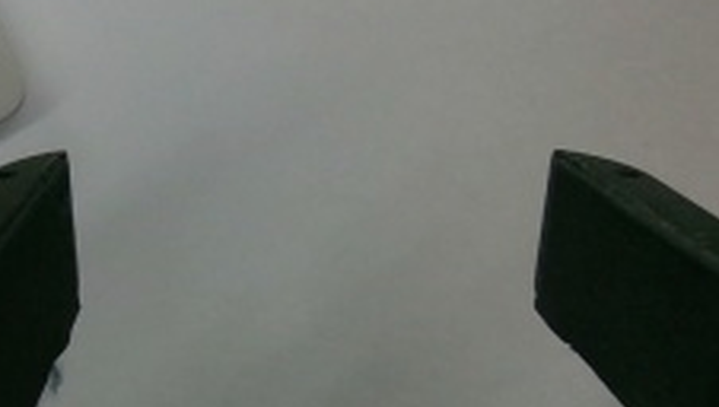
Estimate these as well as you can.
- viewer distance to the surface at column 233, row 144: 205 millimetres
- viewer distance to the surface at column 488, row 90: 220 millimetres
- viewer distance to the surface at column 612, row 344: 91 millimetres
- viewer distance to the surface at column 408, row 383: 172 millimetres
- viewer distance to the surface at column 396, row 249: 190 millimetres
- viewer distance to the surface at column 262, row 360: 172 millimetres
